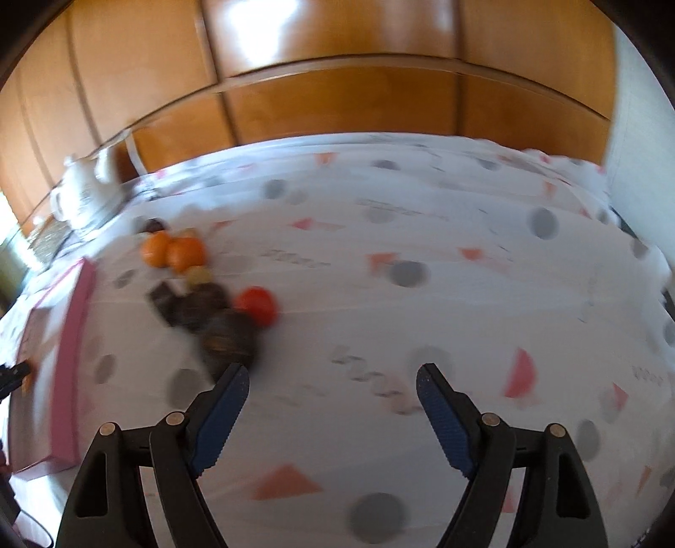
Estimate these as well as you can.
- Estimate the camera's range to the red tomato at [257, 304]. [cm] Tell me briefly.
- It's about 17 centimetres away.
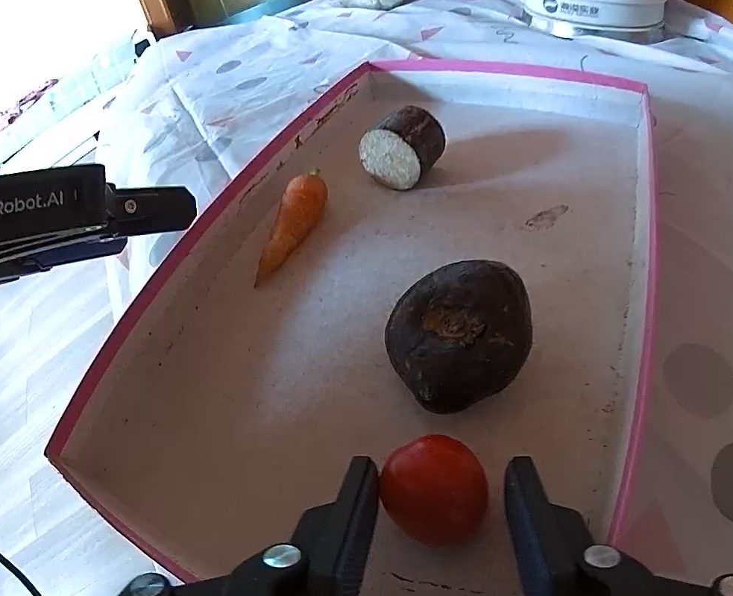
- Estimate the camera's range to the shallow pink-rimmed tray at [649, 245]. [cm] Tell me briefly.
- It's about 14 centimetres away.
